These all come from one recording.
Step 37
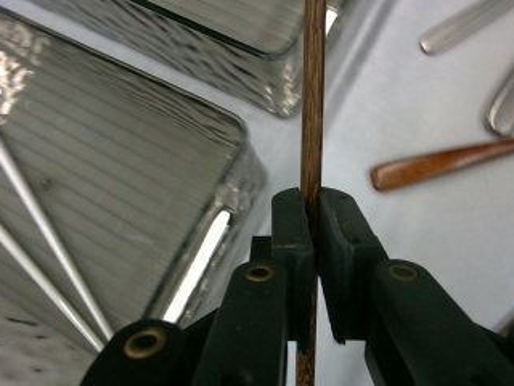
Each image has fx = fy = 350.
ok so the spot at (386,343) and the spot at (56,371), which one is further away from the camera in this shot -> From the camera's viewpoint, the farther of the spot at (386,343) and the spot at (56,371) is the spot at (56,371).
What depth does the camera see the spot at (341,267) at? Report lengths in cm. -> In camera coordinates, the spot at (341,267) has a depth of 7.5 cm.
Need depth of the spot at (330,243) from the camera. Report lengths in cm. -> Seen from the camera, the spot at (330,243) lies at a depth of 8.4 cm.
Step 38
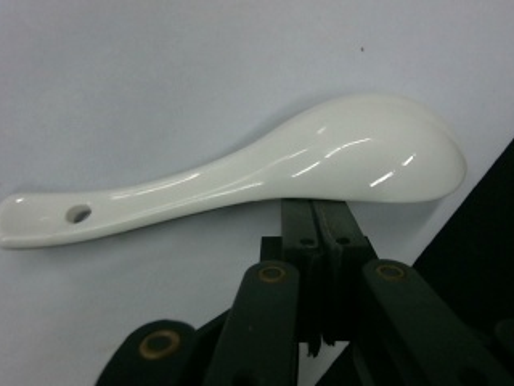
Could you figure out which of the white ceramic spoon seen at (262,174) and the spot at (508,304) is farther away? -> For the white ceramic spoon seen at (262,174) versus the spot at (508,304), the deeper object is the spot at (508,304).
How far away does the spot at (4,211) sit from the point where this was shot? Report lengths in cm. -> Along the camera's viewing axis, the spot at (4,211) is 10.6 cm out.
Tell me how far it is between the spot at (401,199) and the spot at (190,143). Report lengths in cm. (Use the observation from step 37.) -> As the crow flies, the spot at (401,199) to the spot at (190,143) is 13.5 cm.
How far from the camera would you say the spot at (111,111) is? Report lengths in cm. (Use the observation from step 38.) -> The camera sees the spot at (111,111) at a depth of 11.1 cm.
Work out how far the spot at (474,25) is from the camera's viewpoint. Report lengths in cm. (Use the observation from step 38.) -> Looking through the camera, the spot at (474,25) is about 12.0 cm away.
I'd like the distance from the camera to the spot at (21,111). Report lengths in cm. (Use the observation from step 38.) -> The distance between the camera and the spot at (21,111) comes out to 11.0 cm.
